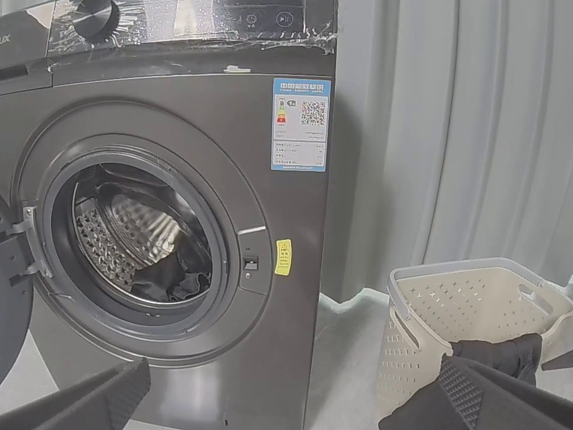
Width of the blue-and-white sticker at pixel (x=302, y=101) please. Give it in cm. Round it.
about 7 centimeters

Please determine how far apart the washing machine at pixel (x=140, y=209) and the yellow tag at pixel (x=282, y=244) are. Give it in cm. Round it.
about 48 centimeters

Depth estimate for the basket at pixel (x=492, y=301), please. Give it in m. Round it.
about 0.71 meters

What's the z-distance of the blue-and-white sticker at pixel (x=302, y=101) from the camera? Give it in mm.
about 354 millimeters

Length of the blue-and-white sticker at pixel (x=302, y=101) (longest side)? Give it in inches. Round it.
about 4 inches

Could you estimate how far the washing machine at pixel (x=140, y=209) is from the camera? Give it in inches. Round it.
about 29 inches

